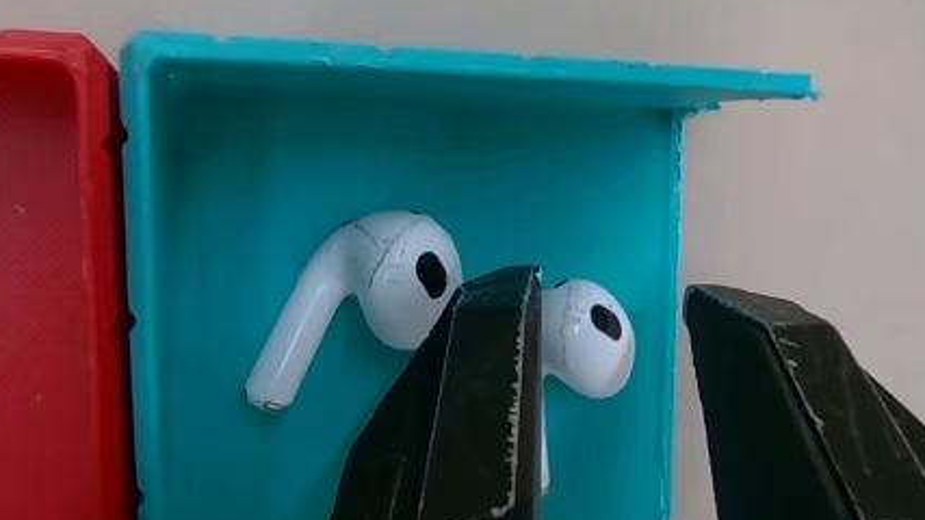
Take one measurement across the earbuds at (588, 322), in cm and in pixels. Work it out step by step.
True size ≈ 1.4 cm
Edge pixels: (588, 280), (588, 395)
Apparent size = 395 - 280 = 115 px
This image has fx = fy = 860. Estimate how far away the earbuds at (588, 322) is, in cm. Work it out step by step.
Depth = focal length * true size / apparent size = 860 * 1.4 / 115 = 10.5 cm
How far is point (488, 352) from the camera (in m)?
0.07
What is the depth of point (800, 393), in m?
0.07
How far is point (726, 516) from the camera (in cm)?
8.4
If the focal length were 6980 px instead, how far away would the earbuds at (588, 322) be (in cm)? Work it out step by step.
Depth = focal length * true size / apparent size = 6980 * 1.4 / 115 = 85.0 cm
